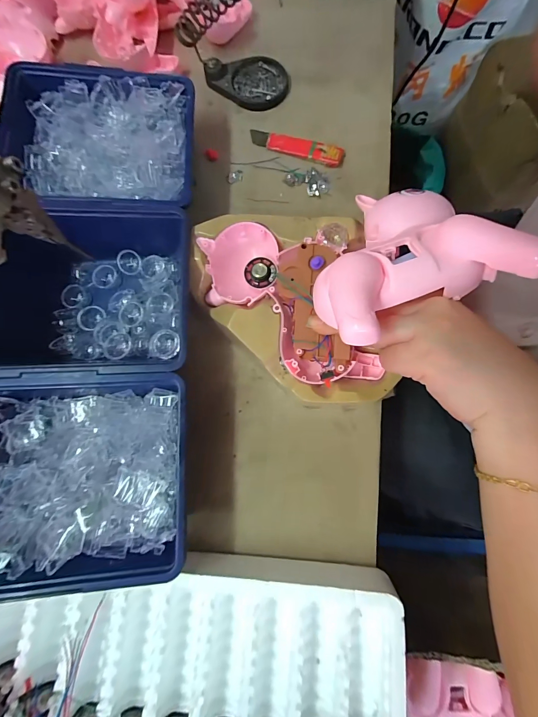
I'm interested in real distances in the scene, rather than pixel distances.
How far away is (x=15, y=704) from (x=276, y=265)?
1.218 feet

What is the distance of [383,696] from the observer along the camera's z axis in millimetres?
235

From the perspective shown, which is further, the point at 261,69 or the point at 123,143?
the point at 261,69

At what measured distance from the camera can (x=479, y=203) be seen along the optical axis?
0.678 m

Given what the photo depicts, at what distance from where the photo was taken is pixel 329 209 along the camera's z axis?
0.317m

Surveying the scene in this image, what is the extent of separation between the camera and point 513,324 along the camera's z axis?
227 millimetres

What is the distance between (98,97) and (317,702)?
543 mm

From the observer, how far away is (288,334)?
257 millimetres

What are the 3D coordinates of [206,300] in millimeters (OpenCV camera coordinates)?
(-56, -56, 291)

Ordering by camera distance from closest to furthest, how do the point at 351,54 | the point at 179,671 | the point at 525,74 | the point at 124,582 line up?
the point at 124,582
the point at 179,671
the point at 351,54
the point at 525,74

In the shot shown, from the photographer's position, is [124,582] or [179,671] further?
[179,671]

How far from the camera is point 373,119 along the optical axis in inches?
12.58

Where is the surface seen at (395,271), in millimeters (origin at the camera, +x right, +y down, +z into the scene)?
(77, -54, 181)

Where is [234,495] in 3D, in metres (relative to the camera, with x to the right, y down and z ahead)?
(-0.028, 0.118, 0.292)

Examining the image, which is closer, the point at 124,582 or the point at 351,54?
the point at 124,582

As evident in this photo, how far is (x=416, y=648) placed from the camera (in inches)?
12.81

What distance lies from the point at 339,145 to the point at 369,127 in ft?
0.126

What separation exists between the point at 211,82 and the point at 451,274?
35.8cm

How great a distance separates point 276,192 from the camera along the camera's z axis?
0.326 meters

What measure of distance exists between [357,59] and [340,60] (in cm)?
2.0

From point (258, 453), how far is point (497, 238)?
244 mm

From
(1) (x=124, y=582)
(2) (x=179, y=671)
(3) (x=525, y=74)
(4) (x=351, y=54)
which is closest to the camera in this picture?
(1) (x=124, y=582)

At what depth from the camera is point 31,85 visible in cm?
29.2
